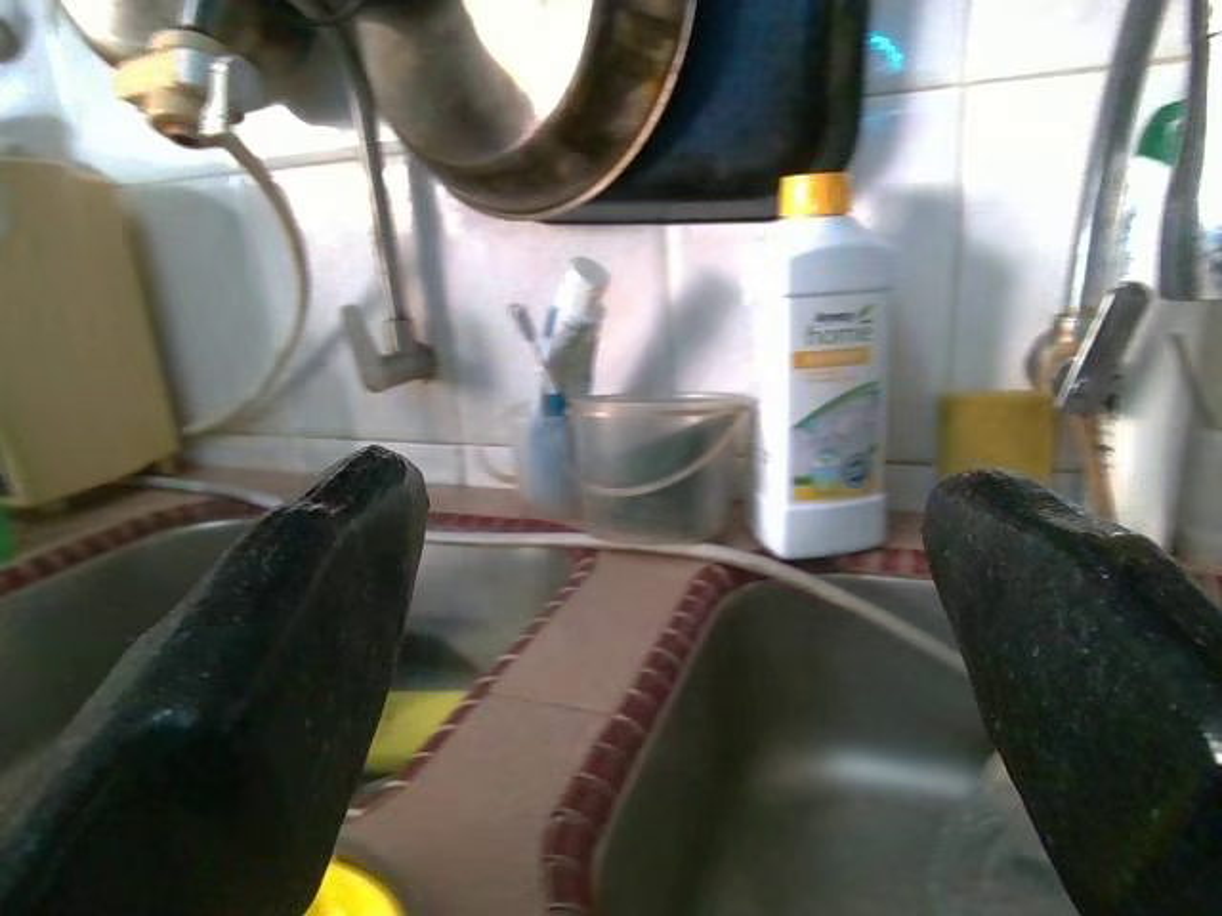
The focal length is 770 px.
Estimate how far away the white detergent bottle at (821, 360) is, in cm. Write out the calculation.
Actual size ≈ 22.0 cm
Opposite edges: (817, 556), (825, 175)
Size in the image = sqrt((825 - 817)^2 + (556 - 175)^2) = 381 px
Depth = focal length * actual size / size in the image = 770 * 22.0 / 381 = 44.5 cm
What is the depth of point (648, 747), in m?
0.330
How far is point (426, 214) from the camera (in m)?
0.601
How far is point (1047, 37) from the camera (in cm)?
43.5
